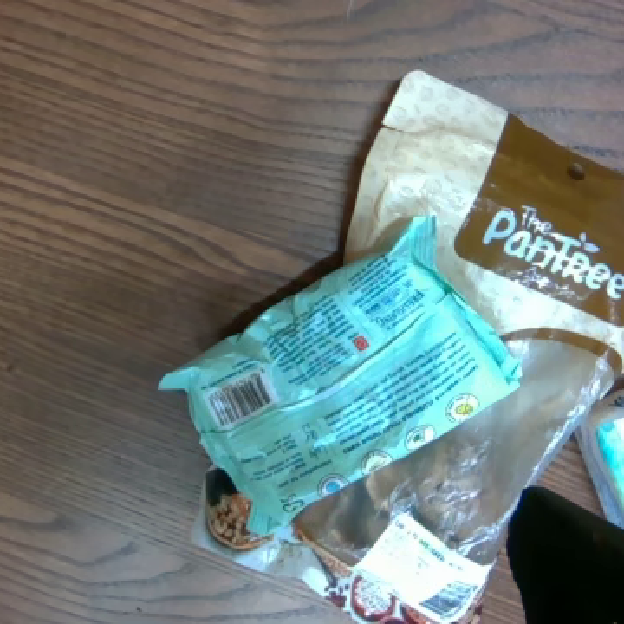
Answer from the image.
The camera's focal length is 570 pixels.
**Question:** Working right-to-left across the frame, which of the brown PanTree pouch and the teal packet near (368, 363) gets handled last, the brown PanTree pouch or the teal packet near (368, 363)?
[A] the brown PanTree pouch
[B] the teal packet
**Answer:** B

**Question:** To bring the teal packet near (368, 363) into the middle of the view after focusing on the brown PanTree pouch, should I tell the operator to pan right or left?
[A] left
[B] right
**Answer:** A

